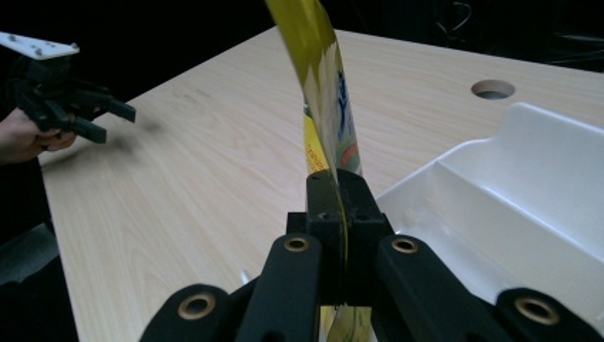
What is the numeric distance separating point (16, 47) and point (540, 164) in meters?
0.562

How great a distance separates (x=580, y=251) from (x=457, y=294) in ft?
0.600

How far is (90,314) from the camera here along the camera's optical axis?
286mm

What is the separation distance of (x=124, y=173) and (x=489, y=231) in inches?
17.74

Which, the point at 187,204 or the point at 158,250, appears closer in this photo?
the point at 158,250

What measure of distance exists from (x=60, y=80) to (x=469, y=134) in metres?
0.537

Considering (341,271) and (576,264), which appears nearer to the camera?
(341,271)

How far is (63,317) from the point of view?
0.397 meters

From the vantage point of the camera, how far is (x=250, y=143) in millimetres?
426

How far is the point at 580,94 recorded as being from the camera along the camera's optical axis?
0.354 meters

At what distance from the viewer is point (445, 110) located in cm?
38.6

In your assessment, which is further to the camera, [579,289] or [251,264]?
[251,264]

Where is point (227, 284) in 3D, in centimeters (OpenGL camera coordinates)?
(-6.6, -10.2, -27.7)

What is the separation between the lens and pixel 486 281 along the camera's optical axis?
22.9 centimetres

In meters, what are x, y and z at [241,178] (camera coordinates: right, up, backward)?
(-0.073, -0.010, -0.376)

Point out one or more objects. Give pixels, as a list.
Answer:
- pouch [324,91]
- tray [526,207]

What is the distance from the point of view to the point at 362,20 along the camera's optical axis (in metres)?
1.534

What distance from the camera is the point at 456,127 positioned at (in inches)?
14.15
